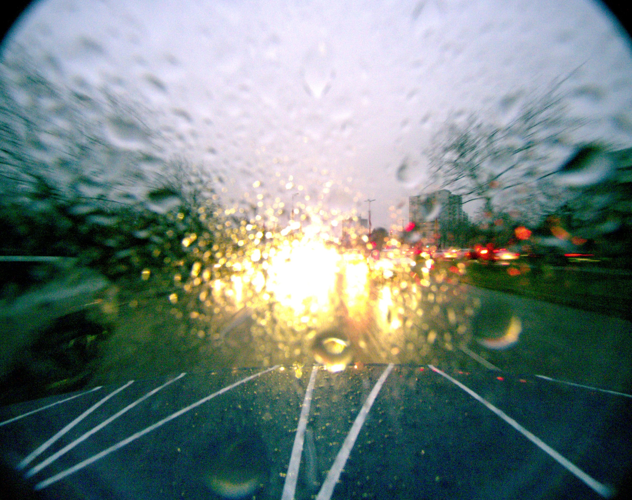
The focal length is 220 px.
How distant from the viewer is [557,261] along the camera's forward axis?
19.2m

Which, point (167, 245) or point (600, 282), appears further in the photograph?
point (167, 245)

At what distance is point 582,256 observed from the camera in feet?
59.0

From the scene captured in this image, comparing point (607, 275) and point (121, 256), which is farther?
point (121, 256)

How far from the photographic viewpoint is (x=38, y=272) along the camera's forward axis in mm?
2511

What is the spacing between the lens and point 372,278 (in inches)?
490

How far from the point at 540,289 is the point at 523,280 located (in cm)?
323

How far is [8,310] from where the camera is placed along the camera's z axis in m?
2.13

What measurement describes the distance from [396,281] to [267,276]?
27.2 feet

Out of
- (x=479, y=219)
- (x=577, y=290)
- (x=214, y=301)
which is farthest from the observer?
(x=479, y=219)

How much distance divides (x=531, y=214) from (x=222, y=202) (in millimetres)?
44882

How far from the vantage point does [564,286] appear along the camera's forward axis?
9.01 m

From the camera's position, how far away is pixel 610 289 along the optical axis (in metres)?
8.07

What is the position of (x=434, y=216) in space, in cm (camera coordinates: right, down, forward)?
(2979, -917, 5648)

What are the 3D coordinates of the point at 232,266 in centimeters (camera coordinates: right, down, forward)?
(-613, 102, 1610)

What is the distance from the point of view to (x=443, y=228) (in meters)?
55.8

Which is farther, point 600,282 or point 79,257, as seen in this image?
point 79,257

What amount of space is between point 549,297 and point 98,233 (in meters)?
26.7

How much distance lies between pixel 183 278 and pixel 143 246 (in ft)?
20.3

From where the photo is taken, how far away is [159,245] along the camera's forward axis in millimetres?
18818

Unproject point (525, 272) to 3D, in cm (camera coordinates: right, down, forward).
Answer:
(1186, 112, 1263)

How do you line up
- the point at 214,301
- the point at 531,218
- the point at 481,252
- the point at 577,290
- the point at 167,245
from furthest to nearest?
1. the point at 531,218
2. the point at 481,252
3. the point at 167,245
4. the point at 577,290
5. the point at 214,301

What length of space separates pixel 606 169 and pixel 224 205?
225 feet
